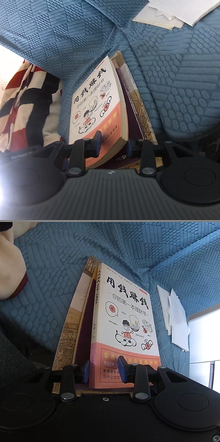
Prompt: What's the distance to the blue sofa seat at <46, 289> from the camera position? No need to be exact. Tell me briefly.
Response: Its depth is about 0.18 metres.

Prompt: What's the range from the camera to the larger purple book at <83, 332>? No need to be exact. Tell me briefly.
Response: Roughly 0.18 metres from the viewpoint.

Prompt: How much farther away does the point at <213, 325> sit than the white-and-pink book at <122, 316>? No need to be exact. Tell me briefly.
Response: 0.33 metres farther.

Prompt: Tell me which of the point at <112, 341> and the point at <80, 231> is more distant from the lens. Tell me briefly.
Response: The point at <80, 231>, it's more distant.

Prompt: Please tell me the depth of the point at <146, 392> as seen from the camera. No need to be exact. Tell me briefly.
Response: Roughly 0.06 metres from the viewpoint.

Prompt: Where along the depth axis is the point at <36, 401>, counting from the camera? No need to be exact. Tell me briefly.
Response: Maybe 0.05 metres.

